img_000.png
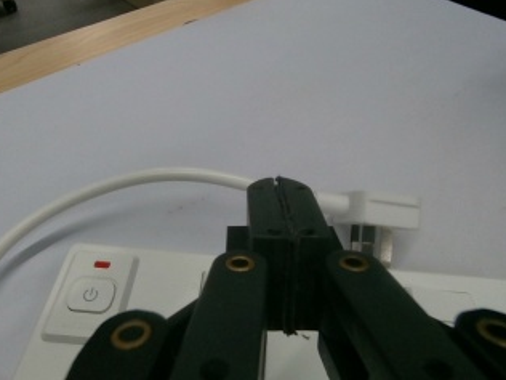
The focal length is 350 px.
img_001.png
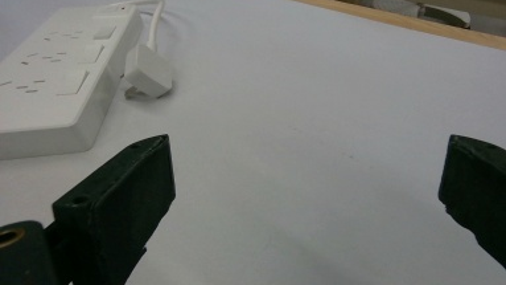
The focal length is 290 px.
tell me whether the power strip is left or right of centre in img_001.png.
left

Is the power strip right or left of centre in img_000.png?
left

